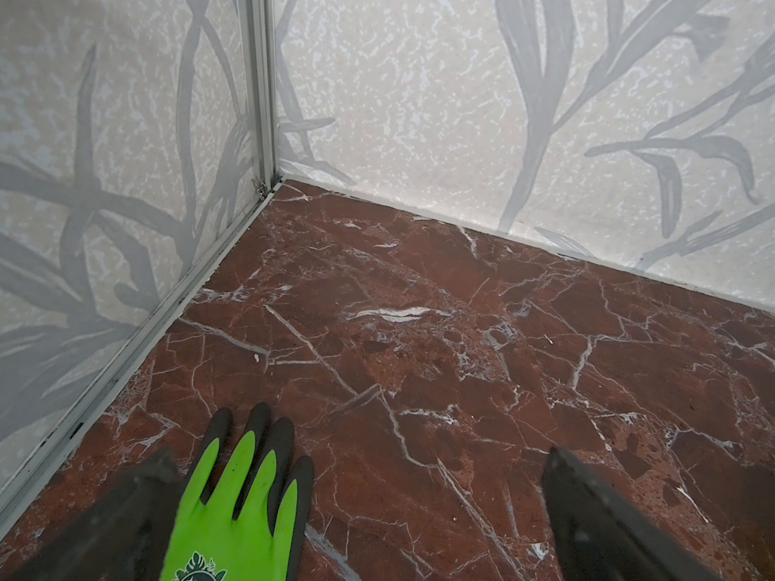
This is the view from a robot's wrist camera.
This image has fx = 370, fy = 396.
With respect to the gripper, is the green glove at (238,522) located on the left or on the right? left
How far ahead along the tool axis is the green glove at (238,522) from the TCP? 95 mm
